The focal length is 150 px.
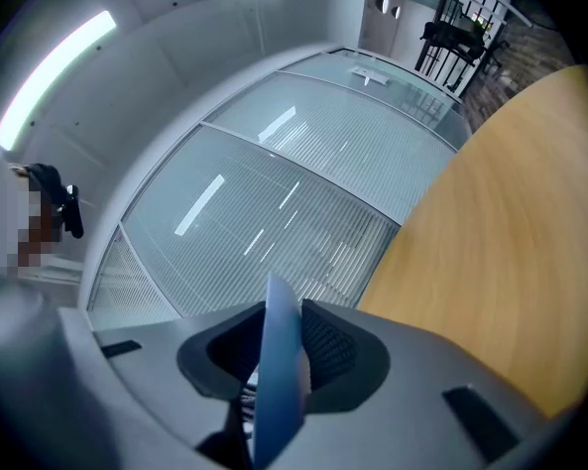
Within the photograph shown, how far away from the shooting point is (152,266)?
72.8 centimetres

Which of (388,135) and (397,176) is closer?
(397,176)

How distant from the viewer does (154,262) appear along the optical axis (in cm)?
73.4

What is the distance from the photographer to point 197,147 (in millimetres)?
918

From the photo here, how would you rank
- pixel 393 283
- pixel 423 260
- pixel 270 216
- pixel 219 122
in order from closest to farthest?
pixel 423 260 → pixel 393 283 → pixel 270 216 → pixel 219 122

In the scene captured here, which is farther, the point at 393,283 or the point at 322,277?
the point at 322,277

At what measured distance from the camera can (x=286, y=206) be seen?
0.775 m

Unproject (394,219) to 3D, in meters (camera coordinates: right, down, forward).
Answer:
(0.530, -0.077, 0.709)

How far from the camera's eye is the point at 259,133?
902mm

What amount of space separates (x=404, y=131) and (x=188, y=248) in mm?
1742

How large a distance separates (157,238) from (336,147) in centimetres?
131.1

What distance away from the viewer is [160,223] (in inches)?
31.07

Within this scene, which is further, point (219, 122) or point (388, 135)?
point (219, 122)

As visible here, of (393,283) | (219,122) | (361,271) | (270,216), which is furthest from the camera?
(219,122)

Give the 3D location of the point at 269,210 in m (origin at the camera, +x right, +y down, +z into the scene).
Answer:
(-0.131, -0.128, 0.774)

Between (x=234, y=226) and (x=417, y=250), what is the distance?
0.809 metres

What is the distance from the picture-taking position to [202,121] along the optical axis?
976 mm

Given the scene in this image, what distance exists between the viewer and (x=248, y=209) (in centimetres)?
78.0

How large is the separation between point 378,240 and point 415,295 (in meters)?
0.441

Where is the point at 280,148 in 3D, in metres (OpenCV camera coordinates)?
(-0.085, -0.549, 0.859)

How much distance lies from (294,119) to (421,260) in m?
1.138

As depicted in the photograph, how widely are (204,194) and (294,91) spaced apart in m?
1.215

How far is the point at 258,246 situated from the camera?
28.88 inches
